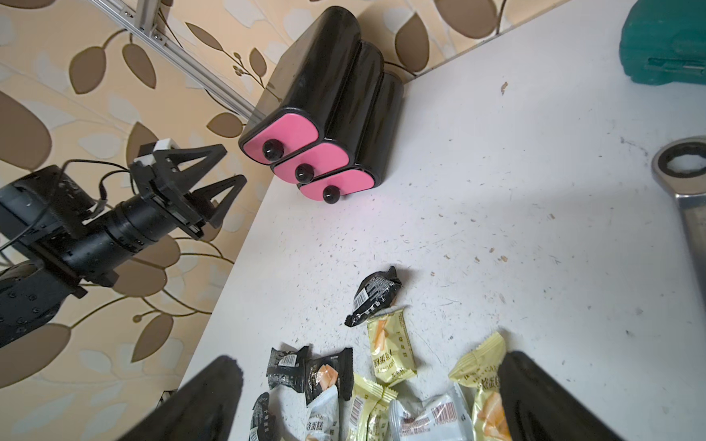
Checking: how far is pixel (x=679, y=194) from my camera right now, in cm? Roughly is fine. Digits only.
18
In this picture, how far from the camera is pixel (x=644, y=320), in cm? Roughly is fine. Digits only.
17
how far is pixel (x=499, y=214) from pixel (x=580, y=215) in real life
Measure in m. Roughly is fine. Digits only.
0.07
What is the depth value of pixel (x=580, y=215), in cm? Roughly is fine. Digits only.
23
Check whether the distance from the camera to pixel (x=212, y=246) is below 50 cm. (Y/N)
N
